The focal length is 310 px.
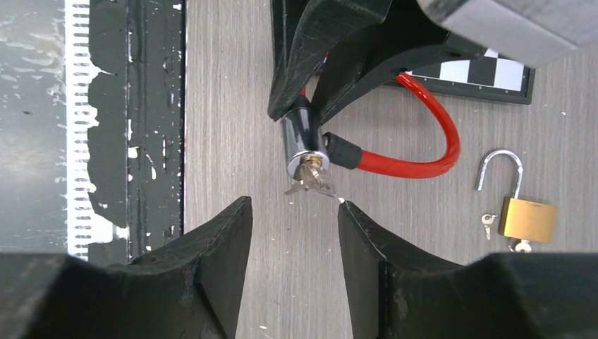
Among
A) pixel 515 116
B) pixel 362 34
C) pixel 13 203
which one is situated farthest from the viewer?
pixel 515 116

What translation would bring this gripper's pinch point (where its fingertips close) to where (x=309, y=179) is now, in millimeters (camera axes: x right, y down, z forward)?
(7, -13, 4)

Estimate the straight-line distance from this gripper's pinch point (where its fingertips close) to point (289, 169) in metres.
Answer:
0.023

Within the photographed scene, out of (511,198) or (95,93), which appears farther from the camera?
(511,198)

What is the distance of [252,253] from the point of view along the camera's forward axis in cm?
37.4

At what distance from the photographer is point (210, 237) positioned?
0.094 meters

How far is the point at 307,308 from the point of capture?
0.382 metres

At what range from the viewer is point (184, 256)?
0.078 meters

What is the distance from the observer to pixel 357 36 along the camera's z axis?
0.168m

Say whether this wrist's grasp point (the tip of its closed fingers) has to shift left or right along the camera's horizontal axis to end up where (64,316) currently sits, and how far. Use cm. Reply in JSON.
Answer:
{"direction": "left", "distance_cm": 2.4}

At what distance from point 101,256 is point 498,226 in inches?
19.62

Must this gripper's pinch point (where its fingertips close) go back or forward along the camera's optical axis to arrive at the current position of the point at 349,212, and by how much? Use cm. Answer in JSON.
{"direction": "back", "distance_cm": 2.6}

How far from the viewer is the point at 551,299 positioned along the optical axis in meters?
0.032

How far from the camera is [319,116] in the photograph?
0.191 m

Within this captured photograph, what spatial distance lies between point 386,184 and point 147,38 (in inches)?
13.21

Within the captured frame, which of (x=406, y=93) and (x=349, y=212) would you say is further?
(x=406, y=93)

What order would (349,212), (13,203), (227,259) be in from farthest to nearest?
(13,203) > (349,212) > (227,259)

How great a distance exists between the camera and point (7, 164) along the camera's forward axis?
1.123 feet

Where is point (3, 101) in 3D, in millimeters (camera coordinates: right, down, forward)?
(-334, -77, 339)

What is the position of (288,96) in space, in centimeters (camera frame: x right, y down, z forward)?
(-0.7, -4.2, 17.5)

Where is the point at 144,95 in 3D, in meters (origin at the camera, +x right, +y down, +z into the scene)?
(-0.182, -0.087, 0.355)

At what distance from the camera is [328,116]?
0.631 ft

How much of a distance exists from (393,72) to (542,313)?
0.139 meters

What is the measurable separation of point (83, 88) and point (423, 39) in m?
0.376

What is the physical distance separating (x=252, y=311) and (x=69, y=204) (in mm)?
250

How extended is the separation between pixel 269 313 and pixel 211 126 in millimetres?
240

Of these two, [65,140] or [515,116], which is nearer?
[65,140]
